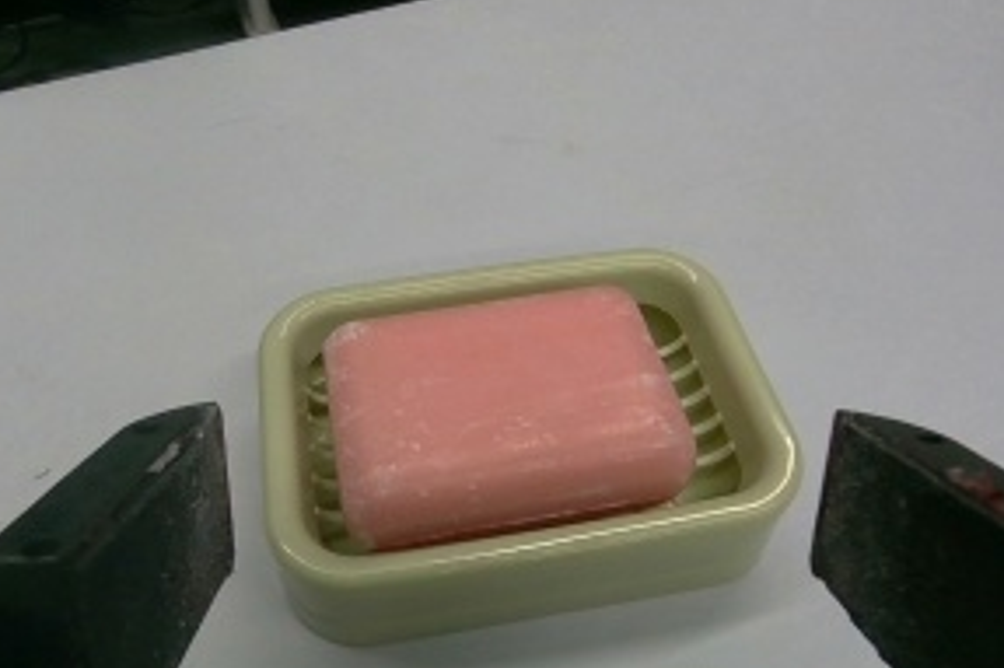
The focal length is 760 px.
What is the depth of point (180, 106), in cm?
29.8
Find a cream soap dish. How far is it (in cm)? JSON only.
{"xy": [529, 571], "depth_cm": 16.1}
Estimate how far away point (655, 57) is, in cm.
31.7
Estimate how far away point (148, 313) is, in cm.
23.8
